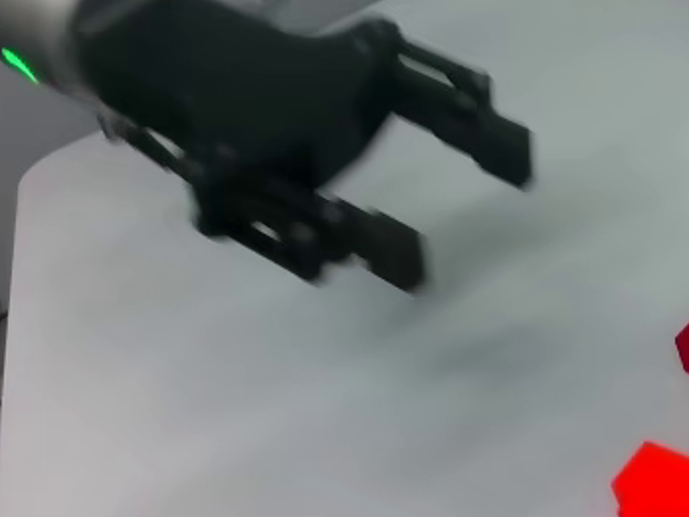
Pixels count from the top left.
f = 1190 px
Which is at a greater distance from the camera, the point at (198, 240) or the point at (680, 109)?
point at (198, 240)
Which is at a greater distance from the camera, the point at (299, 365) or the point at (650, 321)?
point at (299, 365)
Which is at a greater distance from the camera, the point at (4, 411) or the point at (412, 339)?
point at (4, 411)
